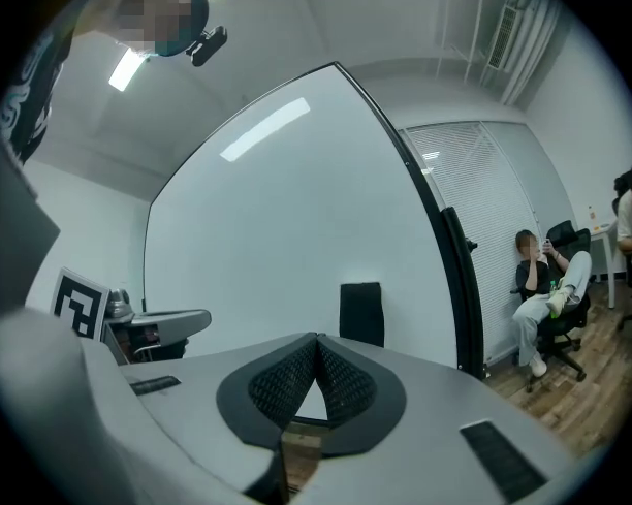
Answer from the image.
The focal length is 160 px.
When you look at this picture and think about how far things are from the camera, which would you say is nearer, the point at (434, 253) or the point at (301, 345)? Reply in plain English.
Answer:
Of the point at (434, 253) and the point at (301, 345), the lower depth value goes to the point at (301, 345).
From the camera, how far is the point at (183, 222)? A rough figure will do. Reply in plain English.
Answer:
The point at (183, 222) lies at roughly 17 in from the camera.
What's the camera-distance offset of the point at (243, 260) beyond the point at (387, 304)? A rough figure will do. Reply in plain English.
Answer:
The offset in depth of the point at (243, 260) relative to the point at (387, 304) is 4 in.
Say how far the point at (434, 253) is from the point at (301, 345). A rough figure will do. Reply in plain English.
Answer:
As the crow flies, the point at (434, 253) to the point at (301, 345) is 8 in.
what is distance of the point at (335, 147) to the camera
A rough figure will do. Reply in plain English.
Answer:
The distance from the camera to the point at (335, 147) is 10 in.
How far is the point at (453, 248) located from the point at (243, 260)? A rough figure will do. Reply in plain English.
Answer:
In the real scene, the point at (453, 248) and the point at (243, 260) are separated by 14 in, point to point.
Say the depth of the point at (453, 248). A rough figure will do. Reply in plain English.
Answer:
In this image, the depth of the point at (453, 248) is roughly 7 in.
